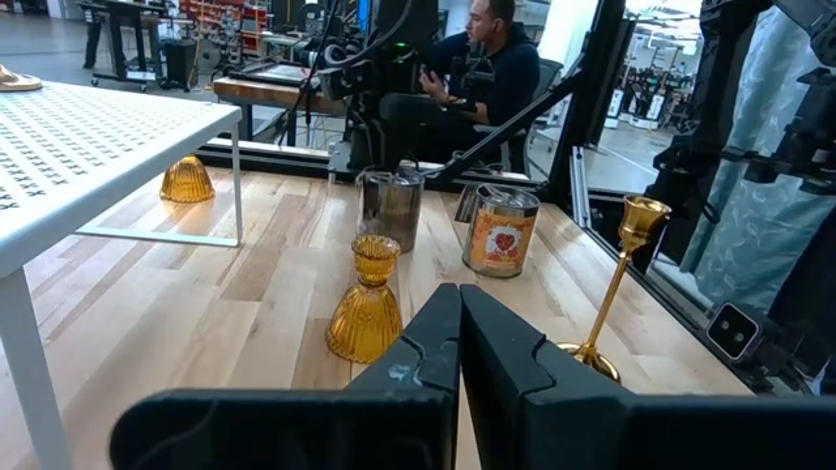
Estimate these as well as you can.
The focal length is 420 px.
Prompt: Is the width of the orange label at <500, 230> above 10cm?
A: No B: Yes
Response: A: No

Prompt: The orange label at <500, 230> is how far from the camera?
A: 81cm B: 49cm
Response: B: 49cm

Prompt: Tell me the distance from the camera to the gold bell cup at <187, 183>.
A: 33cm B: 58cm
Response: B: 58cm

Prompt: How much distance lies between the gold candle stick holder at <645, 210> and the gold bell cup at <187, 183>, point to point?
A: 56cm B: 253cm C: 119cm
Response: A: 56cm

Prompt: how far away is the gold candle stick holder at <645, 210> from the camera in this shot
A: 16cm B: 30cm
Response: B: 30cm

